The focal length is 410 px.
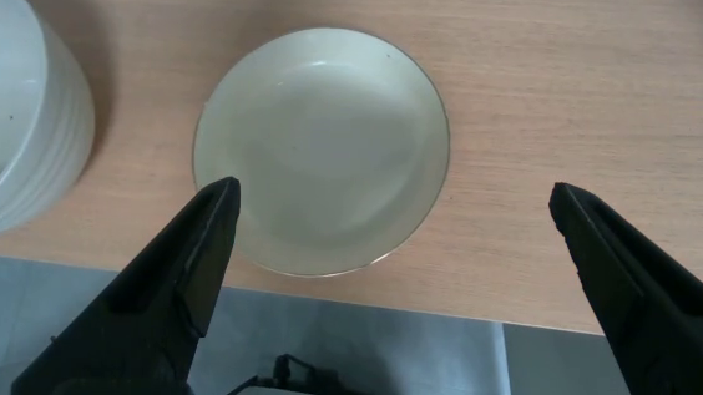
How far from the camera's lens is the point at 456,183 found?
9.84 inches

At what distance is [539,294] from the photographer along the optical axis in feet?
0.759

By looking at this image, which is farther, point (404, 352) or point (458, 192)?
point (404, 352)

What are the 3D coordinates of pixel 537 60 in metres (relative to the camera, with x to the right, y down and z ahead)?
(0.123, -0.090, 0.263)

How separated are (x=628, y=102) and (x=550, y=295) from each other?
0.134 metres

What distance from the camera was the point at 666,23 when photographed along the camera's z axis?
0.846 ft

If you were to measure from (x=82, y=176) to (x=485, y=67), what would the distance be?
28.0 cm

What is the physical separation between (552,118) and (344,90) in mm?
135

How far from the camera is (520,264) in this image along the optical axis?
23.6 centimetres

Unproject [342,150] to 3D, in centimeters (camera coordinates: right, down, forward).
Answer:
(-0.6, -3.0, 26.4)

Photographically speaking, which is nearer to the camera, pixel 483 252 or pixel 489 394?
pixel 483 252

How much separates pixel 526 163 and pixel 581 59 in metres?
0.082

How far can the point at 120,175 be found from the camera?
279 mm

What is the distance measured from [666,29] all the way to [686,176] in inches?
3.95

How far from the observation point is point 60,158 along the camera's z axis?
0.754 feet

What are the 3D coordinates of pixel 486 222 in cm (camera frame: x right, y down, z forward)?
(8.2, 1.5, 24.3)

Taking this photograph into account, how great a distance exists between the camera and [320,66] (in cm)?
27.0

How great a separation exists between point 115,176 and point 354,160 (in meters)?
0.162

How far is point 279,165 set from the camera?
264 millimetres

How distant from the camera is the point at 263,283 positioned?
0.818ft

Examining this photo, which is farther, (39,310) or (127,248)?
(39,310)
